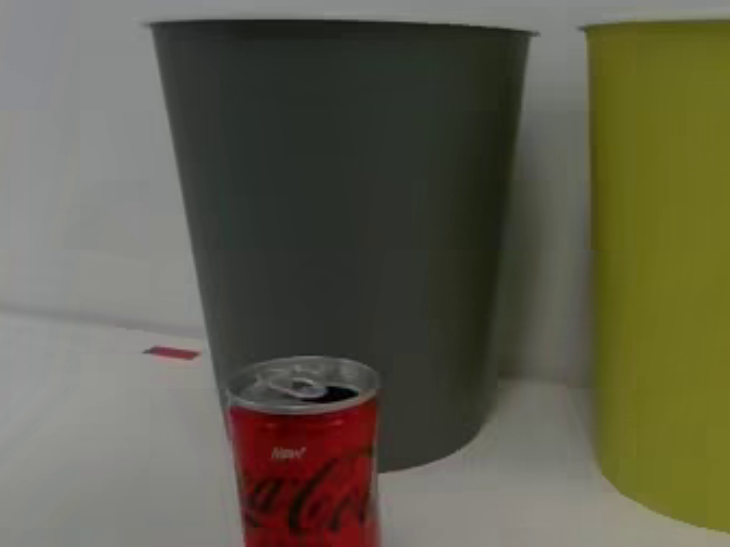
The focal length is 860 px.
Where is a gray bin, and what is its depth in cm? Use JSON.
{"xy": [370, 194], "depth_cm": 39.6}
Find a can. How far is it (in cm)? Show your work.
Pixel: (305, 448)
Edge pixels: (242, 513), (376, 510)
Size in the image = sqrt((376 - 242)^2 + (513 - 510)^2) = 134 px
Actual size: about 4.5 cm
Distance from the camera = focal length * actual size / size in the image = 860 * 4.5 / 134 = 28.9 cm
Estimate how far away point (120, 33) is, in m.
0.61
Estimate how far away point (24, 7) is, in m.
0.62
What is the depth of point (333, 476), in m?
0.28
